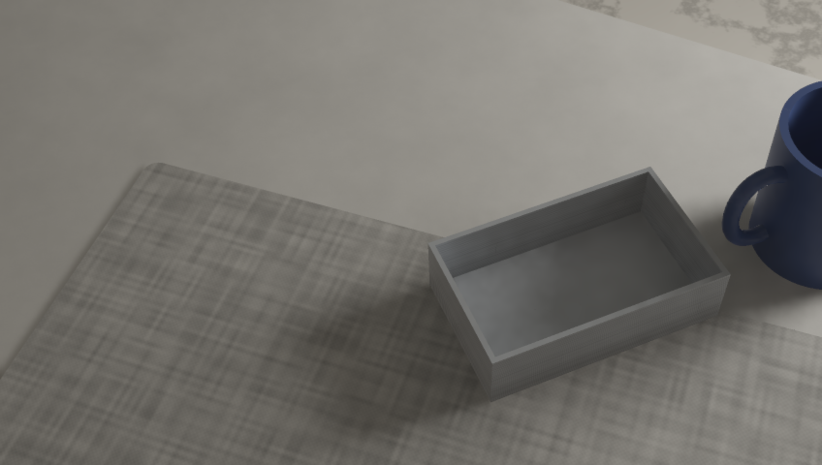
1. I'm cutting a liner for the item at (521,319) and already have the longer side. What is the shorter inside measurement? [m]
0.084 m
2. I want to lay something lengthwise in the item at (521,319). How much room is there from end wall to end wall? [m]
0.142 m
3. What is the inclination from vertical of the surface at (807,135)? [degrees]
1°
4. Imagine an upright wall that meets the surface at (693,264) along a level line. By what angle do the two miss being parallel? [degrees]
0°
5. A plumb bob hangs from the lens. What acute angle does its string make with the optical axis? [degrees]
38°
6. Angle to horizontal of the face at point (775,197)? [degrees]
89°
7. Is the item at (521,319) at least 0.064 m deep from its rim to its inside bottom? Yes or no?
no
